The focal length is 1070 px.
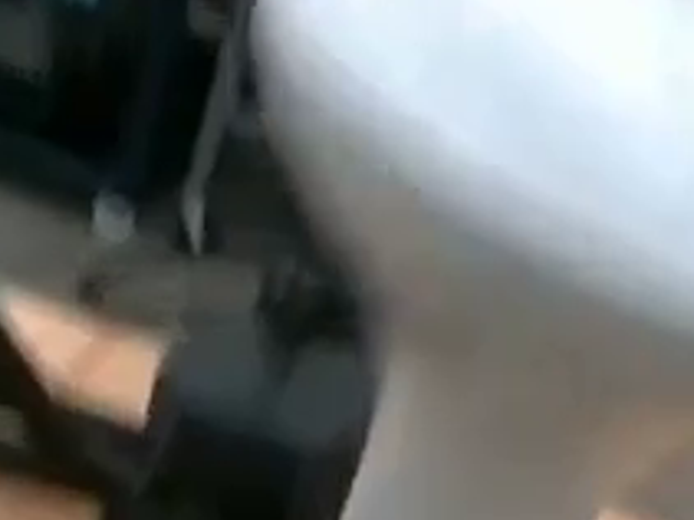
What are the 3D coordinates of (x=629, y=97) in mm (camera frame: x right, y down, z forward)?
(27, -15, 101)

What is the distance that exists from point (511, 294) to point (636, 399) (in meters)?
0.02

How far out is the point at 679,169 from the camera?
0.314 ft

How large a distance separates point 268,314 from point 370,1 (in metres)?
0.23

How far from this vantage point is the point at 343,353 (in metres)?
0.32

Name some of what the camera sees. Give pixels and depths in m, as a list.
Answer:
- lightbulb (629, 189): 0.094 m

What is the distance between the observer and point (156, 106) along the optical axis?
2329mm

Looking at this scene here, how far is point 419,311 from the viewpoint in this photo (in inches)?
4.36

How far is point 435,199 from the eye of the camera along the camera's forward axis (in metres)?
0.10

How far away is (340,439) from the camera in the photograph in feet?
0.94

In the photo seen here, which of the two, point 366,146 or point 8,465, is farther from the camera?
point 8,465

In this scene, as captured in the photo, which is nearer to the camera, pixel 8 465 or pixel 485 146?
pixel 485 146

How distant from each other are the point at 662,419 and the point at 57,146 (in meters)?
2.42

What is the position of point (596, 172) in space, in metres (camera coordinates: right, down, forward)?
(0.023, -0.008, 0.095)

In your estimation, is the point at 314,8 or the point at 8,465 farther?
the point at 8,465

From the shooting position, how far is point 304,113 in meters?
0.11

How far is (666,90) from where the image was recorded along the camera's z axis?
4.02 inches

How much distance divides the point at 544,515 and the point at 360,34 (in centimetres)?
6.1
